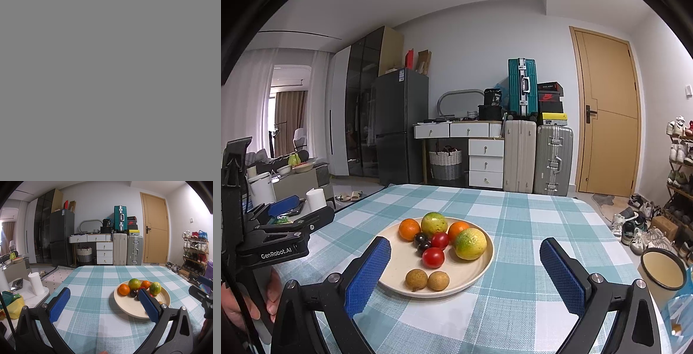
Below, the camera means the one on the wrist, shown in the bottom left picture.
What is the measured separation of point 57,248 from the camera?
7.366 ft

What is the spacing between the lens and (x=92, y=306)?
249mm

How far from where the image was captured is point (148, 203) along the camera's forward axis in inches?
73.86

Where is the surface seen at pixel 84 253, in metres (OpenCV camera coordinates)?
(-0.555, -0.316, 2.209)

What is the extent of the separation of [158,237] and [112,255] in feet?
5.681

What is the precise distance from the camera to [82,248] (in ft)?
7.750

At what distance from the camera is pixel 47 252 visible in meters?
2.533

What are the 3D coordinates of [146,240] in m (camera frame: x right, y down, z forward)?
(1.346, -0.771, 2.301)

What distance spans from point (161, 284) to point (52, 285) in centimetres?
163.8

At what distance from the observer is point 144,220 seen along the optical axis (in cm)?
209.7

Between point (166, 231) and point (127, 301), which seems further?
point (166, 231)

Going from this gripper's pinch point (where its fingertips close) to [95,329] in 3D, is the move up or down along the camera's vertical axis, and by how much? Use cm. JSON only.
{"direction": "down", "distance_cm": 13.3}

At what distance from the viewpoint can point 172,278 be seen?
1.309ft

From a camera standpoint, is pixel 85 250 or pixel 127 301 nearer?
pixel 127 301

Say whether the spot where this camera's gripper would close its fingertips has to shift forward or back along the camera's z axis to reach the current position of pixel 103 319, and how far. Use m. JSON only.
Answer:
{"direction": "forward", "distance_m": 0.066}

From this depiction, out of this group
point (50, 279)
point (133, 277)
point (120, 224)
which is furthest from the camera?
point (120, 224)

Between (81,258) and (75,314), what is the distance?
7.101 feet

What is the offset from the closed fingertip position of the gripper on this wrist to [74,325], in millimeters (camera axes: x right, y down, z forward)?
(-82, 132, 35)

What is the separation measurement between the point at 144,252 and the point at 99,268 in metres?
2.315

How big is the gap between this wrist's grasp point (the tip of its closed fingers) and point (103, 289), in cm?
23.2

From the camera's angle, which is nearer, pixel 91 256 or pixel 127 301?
pixel 127 301

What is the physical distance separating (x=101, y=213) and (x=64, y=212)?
1.147m

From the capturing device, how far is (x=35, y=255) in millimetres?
2564

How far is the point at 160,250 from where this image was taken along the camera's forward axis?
231.8cm

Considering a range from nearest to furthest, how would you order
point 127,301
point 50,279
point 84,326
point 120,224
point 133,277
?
point 84,326
point 127,301
point 133,277
point 50,279
point 120,224

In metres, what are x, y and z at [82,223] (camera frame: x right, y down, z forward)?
(-0.745, -1.370, 2.388)

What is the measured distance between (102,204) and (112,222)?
0.753m
